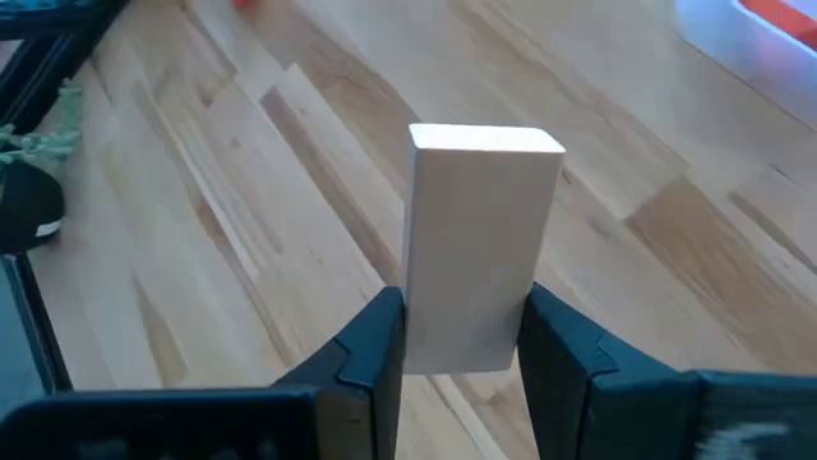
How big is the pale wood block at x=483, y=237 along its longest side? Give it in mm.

about 65 mm

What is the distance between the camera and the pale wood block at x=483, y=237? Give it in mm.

about 96 mm

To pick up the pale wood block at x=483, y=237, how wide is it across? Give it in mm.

about 32 mm

